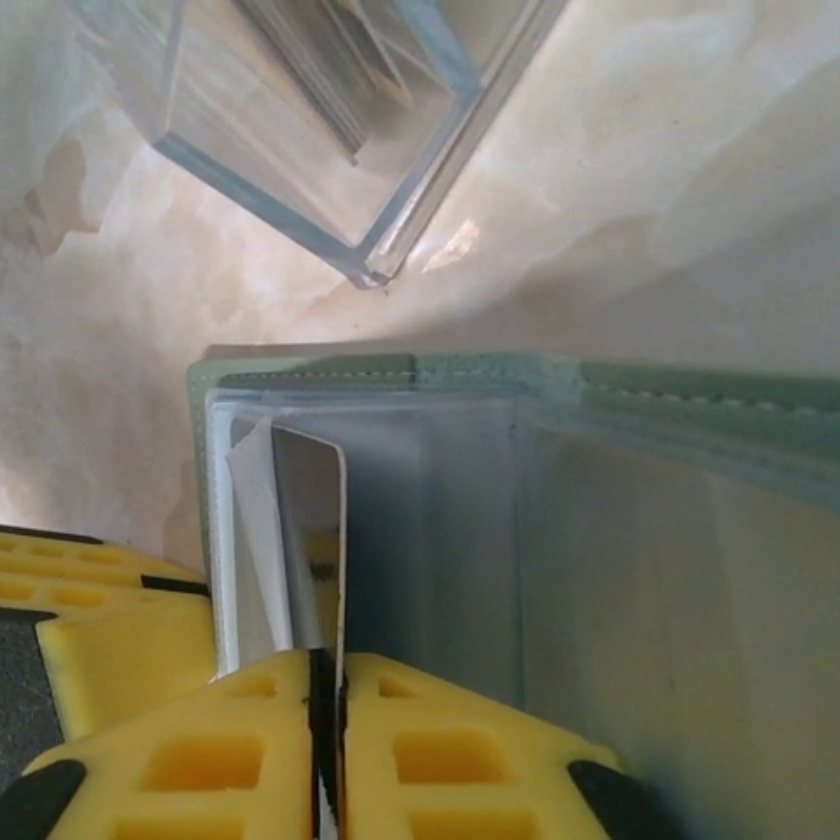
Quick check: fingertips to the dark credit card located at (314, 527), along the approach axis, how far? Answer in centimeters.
roughly 1.8 centimeters
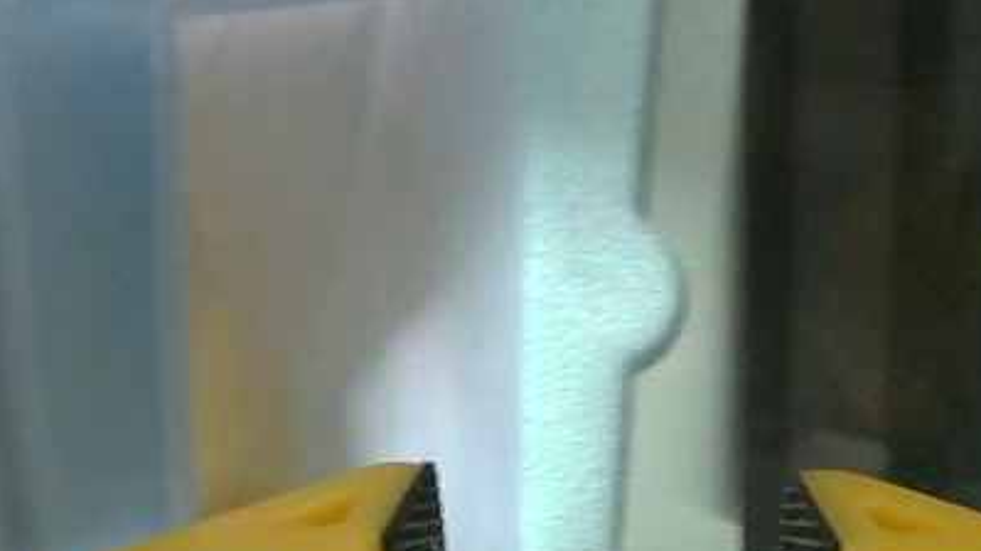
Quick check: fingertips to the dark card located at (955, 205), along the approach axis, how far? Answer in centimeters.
roughly 4.3 centimeters
